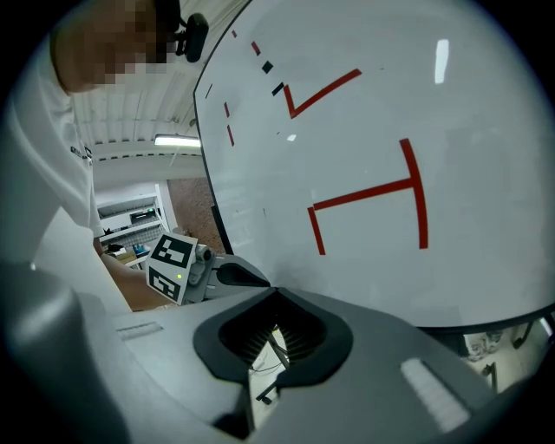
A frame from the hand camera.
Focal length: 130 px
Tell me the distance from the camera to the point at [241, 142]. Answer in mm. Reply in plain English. 266 mm.
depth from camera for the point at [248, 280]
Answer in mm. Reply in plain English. Roughly 228 mm.
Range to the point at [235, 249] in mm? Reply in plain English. Looks like 444 mm.
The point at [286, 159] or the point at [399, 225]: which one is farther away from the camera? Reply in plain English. The point at [286, 159] is farther.
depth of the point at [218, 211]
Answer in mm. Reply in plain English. 451 mm from the camera.
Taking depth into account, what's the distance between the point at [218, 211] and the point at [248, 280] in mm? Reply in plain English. roughly 312 mm
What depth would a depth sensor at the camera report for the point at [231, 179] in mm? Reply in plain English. 333 mm, roughly.
